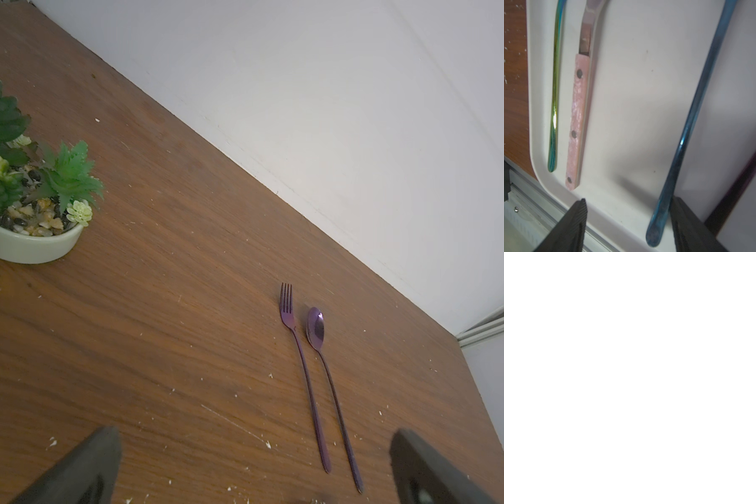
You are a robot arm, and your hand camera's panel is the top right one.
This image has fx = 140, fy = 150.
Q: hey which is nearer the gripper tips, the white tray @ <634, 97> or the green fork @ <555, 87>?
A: the white tray
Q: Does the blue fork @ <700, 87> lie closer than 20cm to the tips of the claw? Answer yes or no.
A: yes
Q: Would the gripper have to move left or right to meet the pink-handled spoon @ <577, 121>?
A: left
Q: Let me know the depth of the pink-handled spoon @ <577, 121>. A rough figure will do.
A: 11cm
